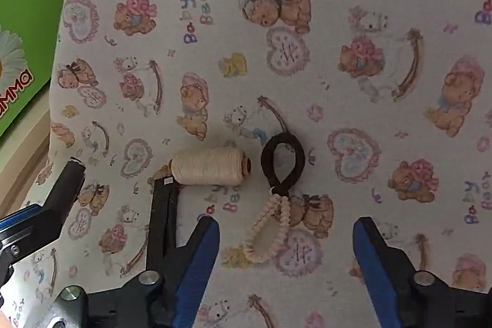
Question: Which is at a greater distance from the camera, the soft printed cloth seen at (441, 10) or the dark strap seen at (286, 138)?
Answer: The dark strap.

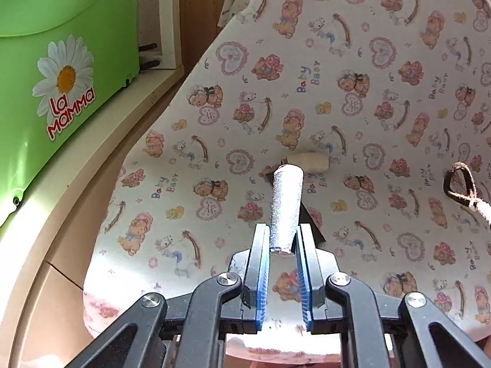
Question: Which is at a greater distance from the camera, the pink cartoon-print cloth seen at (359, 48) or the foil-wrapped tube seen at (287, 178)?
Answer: The pink cartoon-print cloth.

